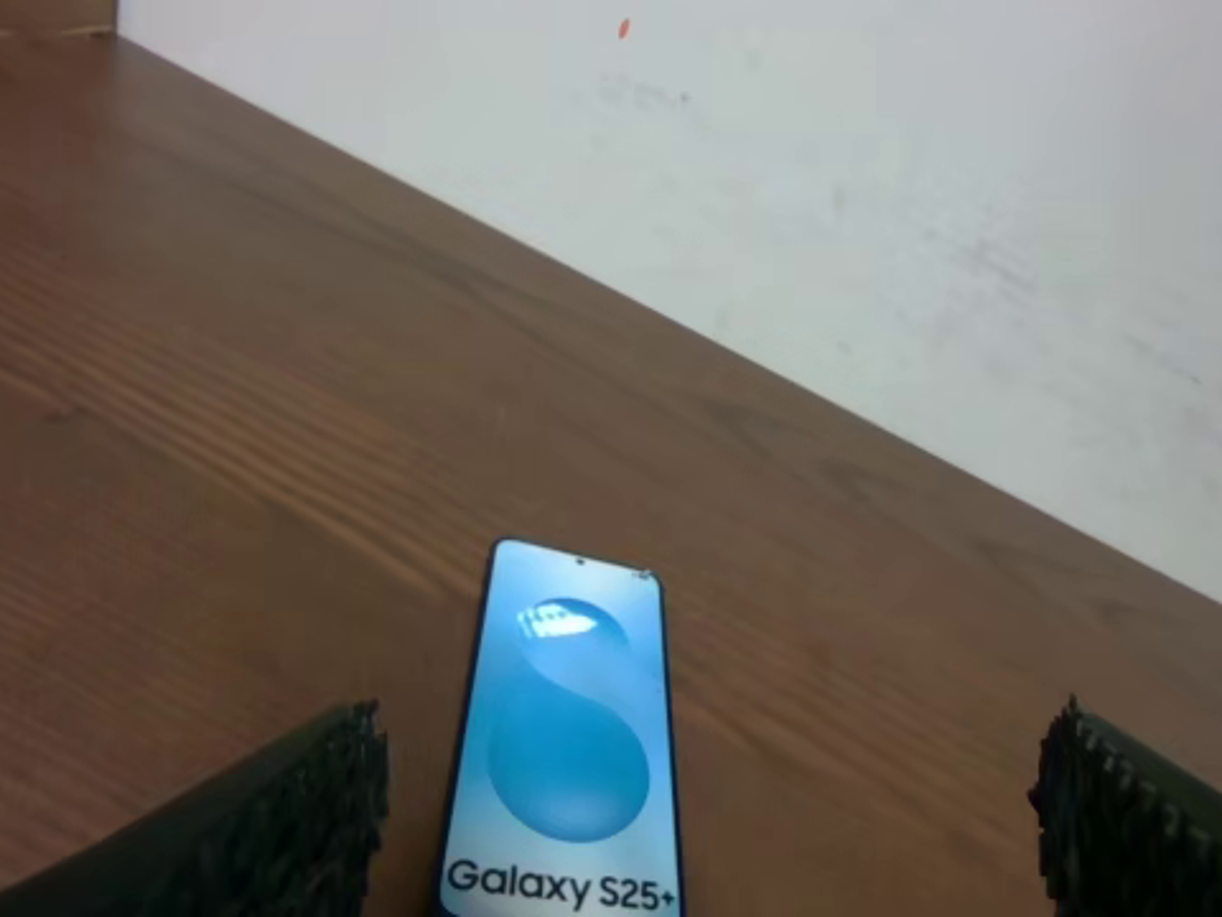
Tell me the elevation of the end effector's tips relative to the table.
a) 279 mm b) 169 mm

b

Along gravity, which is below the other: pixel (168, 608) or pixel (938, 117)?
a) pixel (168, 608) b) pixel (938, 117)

a

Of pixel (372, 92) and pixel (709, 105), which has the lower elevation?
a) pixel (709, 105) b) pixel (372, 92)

b

